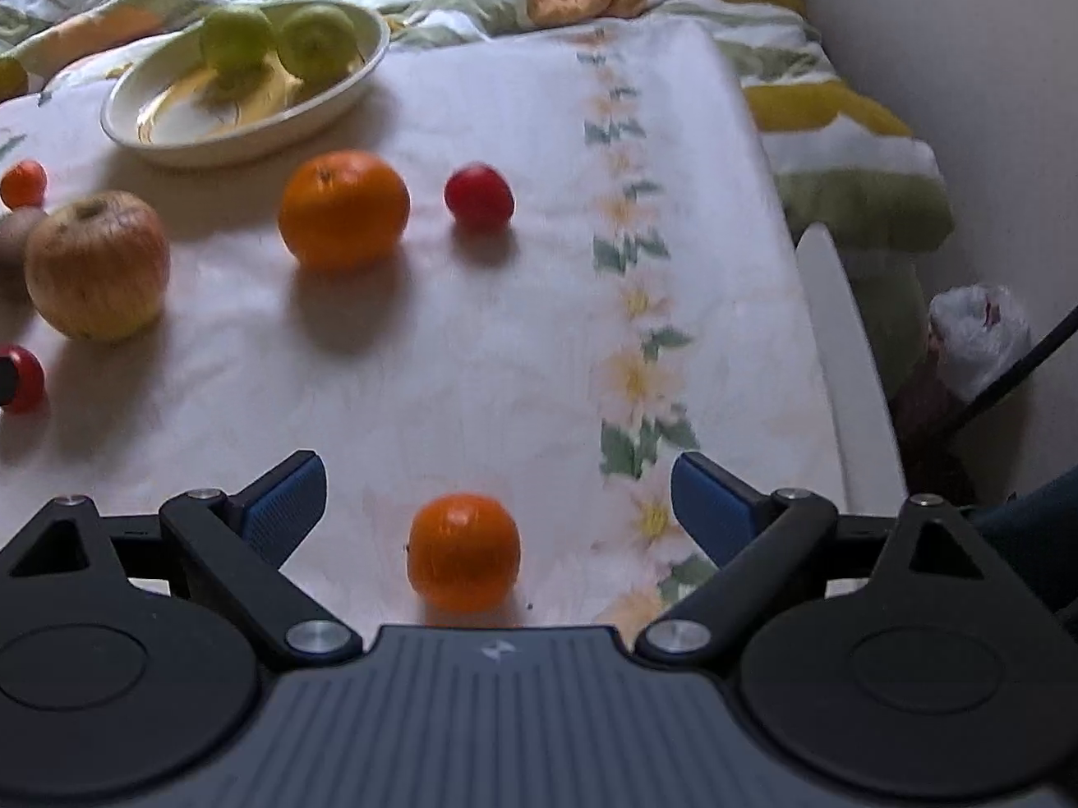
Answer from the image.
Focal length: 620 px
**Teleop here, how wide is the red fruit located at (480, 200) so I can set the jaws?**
approx. 2.9cm

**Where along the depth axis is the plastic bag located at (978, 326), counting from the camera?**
approx. 56.0cm

